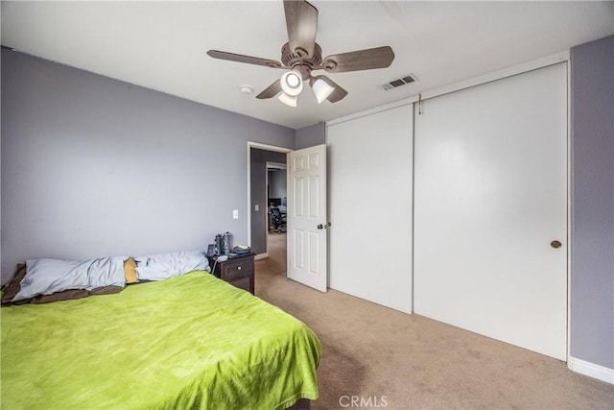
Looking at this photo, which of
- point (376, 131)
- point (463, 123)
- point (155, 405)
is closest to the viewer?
point (155, 405)

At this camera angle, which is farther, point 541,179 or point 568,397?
point 541,179

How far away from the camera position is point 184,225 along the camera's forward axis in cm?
269

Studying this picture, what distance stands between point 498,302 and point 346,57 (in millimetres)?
2479

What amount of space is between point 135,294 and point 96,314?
0.32 m

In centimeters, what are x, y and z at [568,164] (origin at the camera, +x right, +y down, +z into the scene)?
(205, -32, 187)

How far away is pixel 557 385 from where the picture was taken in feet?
5.52

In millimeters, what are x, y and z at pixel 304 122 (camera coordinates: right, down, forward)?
(-36, -1235, 3568)

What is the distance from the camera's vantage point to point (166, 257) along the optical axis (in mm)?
2373

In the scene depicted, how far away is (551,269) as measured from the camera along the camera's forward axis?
77.2 inches

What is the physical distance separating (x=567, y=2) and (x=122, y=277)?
3618mm

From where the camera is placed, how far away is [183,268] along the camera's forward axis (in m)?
2.31

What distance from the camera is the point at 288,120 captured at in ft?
11.4

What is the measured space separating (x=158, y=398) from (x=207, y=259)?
1806 millimetres

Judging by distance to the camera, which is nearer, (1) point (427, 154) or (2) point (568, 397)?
(2) point (568, 397)

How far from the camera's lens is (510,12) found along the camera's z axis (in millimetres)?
1467

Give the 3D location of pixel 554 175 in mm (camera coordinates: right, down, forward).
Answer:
(2014, -242, 1936)

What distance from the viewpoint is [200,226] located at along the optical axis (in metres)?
2.82

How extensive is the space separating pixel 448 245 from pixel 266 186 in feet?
12.5

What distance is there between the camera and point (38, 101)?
1.93 meters

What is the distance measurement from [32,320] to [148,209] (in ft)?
3.91

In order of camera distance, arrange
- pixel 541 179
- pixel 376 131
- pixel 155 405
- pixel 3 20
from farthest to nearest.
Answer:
pixel 376 131, pixel 541 179, pixel 3 20, pixel 155 405

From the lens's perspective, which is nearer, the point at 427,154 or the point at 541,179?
the point at 541,179
